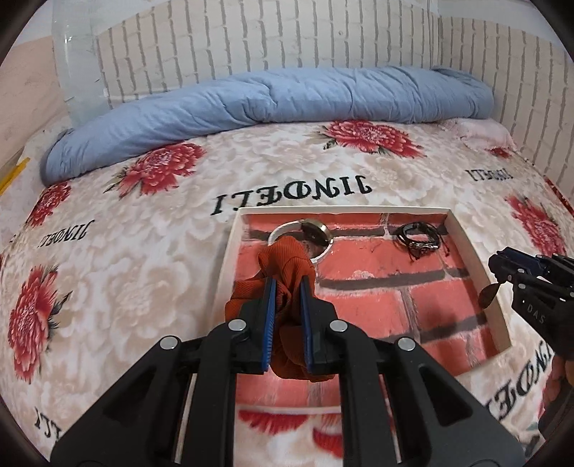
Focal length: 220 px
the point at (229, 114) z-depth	0.572 metres
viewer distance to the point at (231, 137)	0.567 metres
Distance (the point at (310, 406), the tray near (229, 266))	0.174 metres
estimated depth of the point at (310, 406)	0.152 metres
